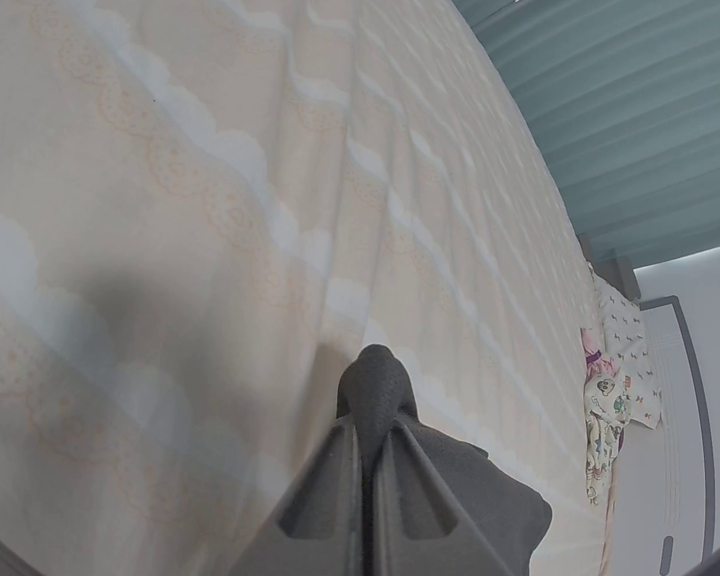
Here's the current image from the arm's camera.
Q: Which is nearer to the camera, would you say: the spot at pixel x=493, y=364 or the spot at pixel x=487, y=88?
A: The spot at pixel x=493, y=364
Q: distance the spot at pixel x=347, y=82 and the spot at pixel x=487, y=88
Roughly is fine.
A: Approximately 56 centimeters
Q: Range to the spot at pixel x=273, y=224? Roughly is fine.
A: Approximately 11 centimeters
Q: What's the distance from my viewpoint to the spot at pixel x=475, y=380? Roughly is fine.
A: Approximately 20 centimeters
